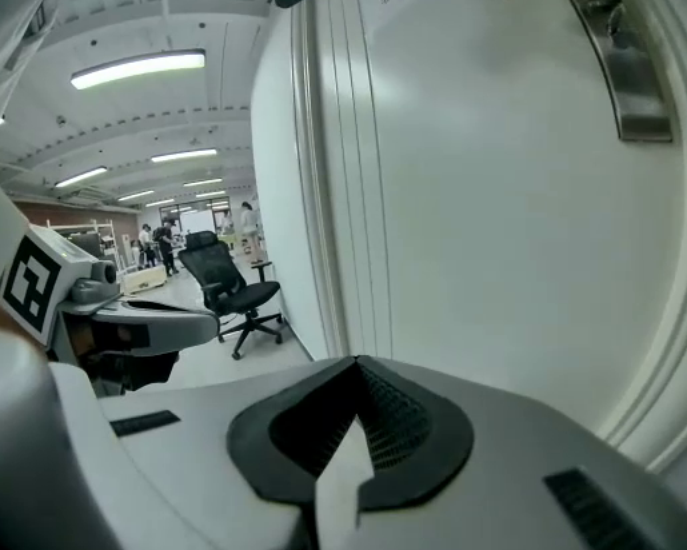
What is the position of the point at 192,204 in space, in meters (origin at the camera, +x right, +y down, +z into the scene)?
(-3.279, -1.446, 3.660)

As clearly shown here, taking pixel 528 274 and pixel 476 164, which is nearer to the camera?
pixel 528 274

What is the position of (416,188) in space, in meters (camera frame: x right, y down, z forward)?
(0.143, -0.168, 0.356)

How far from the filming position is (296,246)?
1.012m

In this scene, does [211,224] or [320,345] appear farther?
[211,224]

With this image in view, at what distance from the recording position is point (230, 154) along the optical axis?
3.169 m

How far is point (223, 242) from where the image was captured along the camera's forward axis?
2.109 meters

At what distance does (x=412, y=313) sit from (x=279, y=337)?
1.618 m

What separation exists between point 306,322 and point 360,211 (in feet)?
2.824

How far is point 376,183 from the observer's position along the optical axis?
17.78 inches

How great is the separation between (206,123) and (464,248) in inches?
160.81

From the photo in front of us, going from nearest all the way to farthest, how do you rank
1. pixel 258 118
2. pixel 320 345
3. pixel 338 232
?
pixel 338 232 → pixel 320 345 → pixel 258 118

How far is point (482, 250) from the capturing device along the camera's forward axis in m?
0.274

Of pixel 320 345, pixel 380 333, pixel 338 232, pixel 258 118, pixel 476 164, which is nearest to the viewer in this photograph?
pixel 476 164

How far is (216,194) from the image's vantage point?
11.820ft

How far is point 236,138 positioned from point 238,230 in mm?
1801

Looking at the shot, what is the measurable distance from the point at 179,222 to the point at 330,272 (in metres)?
4.868

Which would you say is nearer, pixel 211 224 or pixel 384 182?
pixel 384 182

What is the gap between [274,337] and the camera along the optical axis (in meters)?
1.892

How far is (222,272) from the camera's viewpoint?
6.032 ft

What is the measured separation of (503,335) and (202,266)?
2225 millimetres

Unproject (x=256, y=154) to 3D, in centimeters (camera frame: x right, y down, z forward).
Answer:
(-82.2, -110.3, 161.1)

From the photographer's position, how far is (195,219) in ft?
12.391
